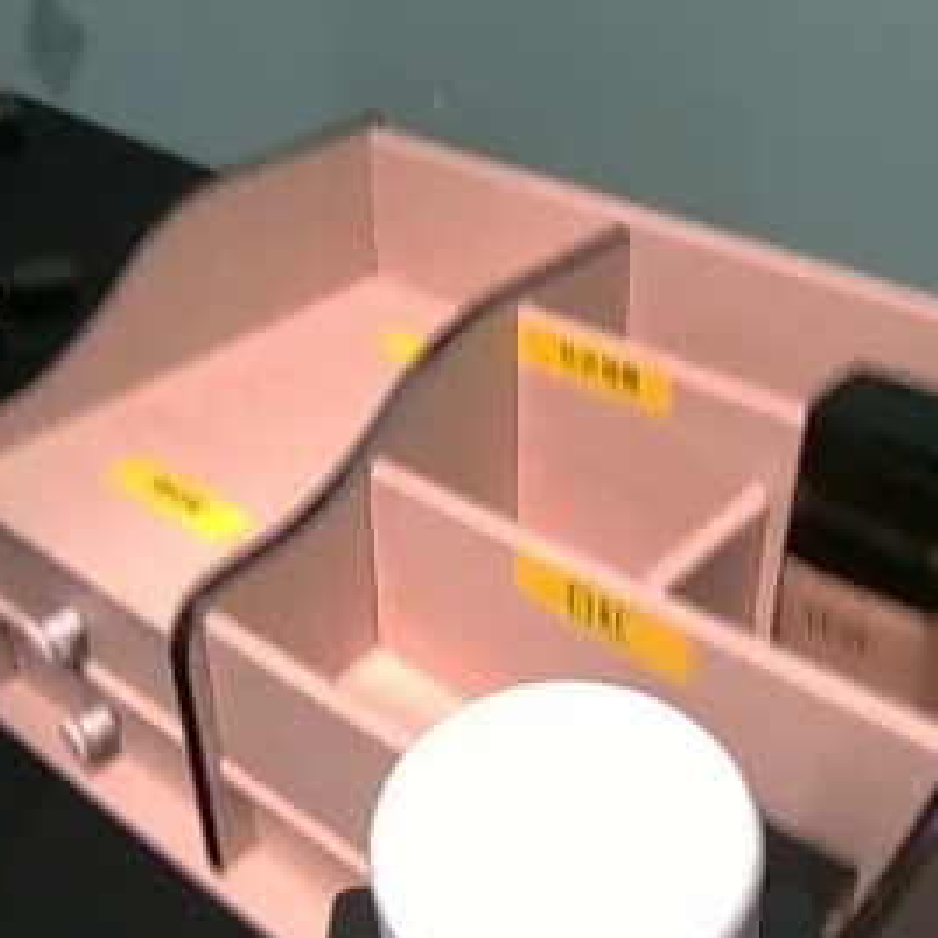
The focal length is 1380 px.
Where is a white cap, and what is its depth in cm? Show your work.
Position in the image: (568, 848)
Opposite edges: (379, 911), (754, 911)
Size in pixels = 754 - 379 = 375 px
True size ≈ 3.2 cm
Distance from the camera = focal length * true size / size in pixels = 1380 * 3.2 / 375 = 11.8 cm
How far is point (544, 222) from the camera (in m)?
0.424
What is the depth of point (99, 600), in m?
0.349
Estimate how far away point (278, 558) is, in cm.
33.3
